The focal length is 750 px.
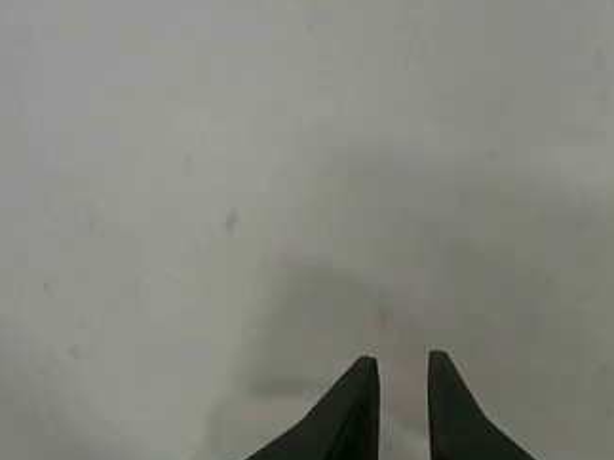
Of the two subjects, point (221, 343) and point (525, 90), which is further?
point (221, 343)

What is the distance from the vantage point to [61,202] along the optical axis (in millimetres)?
255

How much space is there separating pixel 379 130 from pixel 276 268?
0.049 meters

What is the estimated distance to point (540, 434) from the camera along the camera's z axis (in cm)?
17.6

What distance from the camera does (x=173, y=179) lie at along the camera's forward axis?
231 millimetres

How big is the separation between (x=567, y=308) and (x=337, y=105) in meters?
0.080

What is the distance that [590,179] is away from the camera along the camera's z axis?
0.168 m

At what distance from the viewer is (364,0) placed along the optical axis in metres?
0.196

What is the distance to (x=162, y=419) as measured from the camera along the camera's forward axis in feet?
0.783

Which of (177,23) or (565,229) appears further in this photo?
(177,23)

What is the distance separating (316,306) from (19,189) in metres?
0.117

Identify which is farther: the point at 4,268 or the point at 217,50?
the point at 4,268

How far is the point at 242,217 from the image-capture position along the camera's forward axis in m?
0.219

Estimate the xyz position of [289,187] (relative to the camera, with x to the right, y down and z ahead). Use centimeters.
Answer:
(-0.4, -1.2, 21.1)

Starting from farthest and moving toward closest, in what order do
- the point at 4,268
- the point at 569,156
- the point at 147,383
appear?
the point at 4,268, the point at 147,383, the point at 569,156

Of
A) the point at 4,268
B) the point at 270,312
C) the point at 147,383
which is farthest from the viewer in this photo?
the point at 4,268

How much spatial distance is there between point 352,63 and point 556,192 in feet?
0.209

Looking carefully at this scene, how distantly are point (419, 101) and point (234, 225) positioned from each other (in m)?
0.066

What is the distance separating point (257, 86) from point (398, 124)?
0.044 meters

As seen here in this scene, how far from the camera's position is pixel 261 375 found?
219mm

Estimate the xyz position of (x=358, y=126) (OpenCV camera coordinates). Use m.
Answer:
(0.014, -0.027, 0.199)

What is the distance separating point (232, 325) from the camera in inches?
8.77

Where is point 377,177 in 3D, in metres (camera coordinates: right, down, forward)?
(0.019, -0.014, 0.197)
